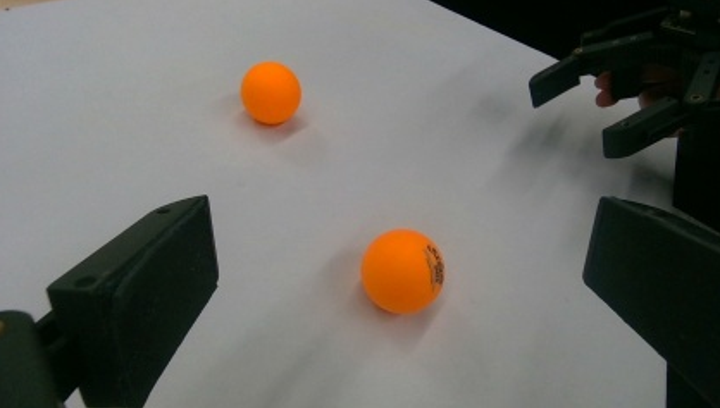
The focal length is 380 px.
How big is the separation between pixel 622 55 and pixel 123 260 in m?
0.323

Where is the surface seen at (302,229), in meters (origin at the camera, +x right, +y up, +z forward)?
(-0.032, -0.014, 0.209)

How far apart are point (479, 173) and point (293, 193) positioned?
0.458 feet

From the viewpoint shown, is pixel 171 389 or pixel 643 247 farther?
pixel 171 389

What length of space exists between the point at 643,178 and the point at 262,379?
33.9 cm

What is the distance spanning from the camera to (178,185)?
212 millimetres

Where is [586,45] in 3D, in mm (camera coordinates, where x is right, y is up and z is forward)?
(175, 122, 286)

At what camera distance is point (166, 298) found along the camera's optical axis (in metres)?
0.072

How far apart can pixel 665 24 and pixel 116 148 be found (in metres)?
0.363

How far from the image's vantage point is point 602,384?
18.7 centimetres

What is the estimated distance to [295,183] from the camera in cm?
23.1

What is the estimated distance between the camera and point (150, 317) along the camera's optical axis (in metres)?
0.067

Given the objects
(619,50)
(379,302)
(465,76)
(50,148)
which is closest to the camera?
(379,302)

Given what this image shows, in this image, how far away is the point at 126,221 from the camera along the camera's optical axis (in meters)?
0.190

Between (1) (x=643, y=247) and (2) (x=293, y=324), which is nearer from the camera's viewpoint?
(1) (x=643, y=247)

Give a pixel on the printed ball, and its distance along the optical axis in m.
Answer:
(403, 272), 0.165 m

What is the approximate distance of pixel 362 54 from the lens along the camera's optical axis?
0.356 metres

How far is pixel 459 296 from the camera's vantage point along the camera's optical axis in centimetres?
20.3
